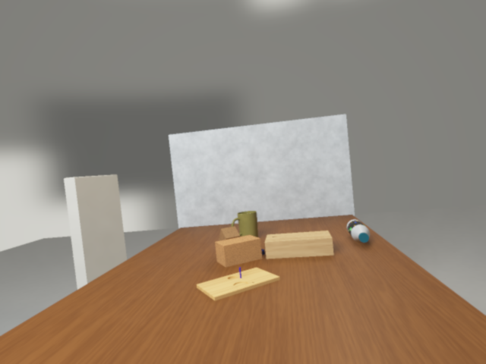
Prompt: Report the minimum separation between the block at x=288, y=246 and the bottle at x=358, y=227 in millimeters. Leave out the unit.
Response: 80

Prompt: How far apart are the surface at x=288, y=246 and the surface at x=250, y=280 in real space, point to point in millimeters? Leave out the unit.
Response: 231

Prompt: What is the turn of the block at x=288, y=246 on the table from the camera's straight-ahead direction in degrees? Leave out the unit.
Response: 81

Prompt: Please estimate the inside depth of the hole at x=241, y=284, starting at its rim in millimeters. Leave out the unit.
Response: 3

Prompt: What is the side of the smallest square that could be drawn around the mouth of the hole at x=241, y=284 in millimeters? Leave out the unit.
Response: 36

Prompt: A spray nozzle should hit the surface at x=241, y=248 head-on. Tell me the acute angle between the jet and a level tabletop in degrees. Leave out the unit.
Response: 0

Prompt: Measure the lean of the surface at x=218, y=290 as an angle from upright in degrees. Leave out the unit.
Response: 90

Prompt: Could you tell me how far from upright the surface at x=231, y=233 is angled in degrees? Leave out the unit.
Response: 51

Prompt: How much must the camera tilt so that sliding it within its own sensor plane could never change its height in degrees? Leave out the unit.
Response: 88

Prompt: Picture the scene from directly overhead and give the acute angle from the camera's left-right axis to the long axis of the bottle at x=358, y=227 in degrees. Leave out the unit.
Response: 80

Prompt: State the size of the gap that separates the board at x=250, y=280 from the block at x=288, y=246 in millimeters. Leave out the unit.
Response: 106

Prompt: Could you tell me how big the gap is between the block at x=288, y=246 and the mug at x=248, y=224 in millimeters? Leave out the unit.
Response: 178

